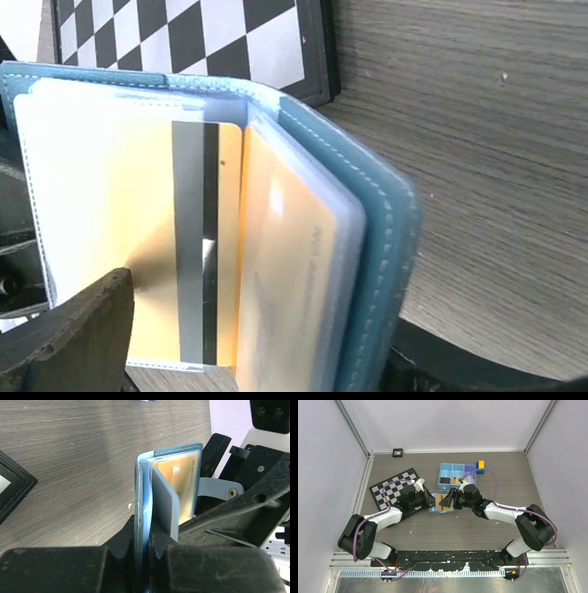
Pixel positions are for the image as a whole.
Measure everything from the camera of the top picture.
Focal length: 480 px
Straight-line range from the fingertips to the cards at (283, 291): 5 cm.
